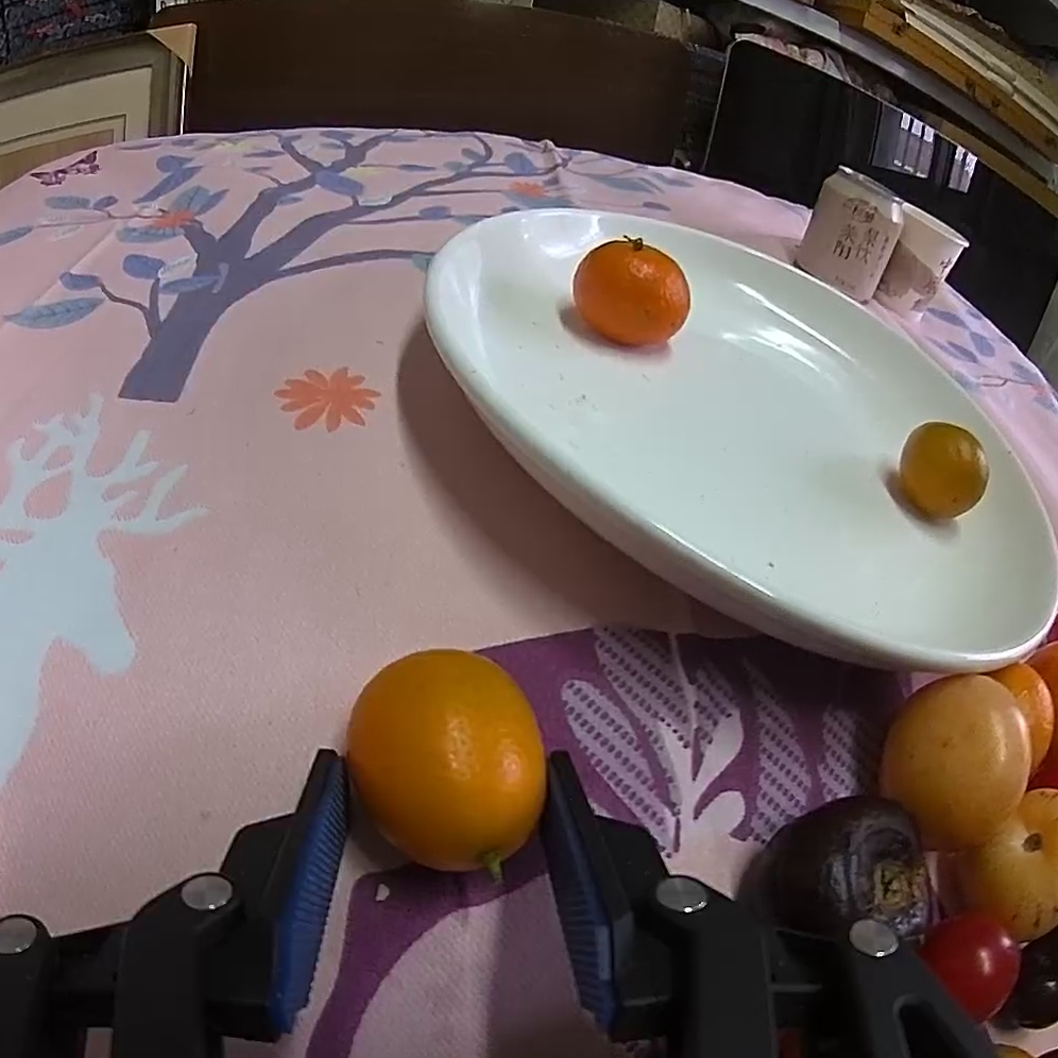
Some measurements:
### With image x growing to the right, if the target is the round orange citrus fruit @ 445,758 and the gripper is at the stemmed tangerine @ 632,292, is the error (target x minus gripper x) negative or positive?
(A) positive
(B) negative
B

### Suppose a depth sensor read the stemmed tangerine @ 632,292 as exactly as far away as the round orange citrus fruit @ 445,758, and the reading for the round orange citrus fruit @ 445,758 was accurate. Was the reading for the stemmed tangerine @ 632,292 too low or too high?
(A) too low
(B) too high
A

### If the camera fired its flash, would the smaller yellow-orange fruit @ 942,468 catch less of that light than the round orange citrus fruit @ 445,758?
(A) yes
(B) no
A

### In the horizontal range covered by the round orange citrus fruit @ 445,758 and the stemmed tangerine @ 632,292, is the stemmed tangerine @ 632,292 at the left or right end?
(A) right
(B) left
A

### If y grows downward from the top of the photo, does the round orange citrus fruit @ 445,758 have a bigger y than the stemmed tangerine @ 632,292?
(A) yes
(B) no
A

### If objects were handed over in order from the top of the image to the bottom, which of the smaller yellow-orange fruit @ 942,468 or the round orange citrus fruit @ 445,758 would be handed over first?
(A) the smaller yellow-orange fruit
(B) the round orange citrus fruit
A

